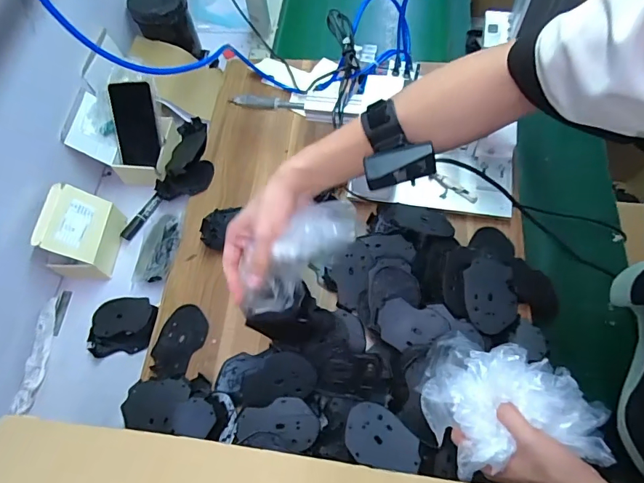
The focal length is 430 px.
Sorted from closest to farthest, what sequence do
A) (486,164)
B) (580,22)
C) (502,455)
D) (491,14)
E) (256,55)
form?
(580,22), (502,455), (491,14), (486,164), (256,55)

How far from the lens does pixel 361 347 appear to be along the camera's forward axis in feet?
2.10

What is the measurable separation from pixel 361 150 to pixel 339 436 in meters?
0.40

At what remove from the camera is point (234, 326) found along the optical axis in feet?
2.24

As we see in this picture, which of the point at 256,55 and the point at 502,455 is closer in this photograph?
the point at 502,455

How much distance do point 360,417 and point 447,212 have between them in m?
0.36

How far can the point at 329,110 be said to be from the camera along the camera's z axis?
75.5cm

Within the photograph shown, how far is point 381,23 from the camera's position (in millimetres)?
1000

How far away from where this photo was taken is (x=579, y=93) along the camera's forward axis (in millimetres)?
327

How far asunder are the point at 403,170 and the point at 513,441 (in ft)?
0.93

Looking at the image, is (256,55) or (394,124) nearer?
(394,124)

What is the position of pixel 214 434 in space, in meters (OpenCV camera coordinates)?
(-0.151, 0.271, 0.601)

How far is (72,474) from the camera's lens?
310mm

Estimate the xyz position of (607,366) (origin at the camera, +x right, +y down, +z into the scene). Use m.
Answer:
(0.442, 0.193, 0.665)

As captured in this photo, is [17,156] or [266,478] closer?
[266,478]

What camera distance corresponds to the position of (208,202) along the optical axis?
0.79m

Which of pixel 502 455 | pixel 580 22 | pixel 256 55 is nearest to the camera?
pixel 580 22

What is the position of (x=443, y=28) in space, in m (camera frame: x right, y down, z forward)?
(0.285, -0.497, 1.003)

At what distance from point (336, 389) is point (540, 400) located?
270 millimetres

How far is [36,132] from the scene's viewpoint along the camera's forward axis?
0.77 m

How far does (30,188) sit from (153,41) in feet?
1.27

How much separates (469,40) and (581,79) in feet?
2.31

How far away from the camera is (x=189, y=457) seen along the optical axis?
13.04 inches
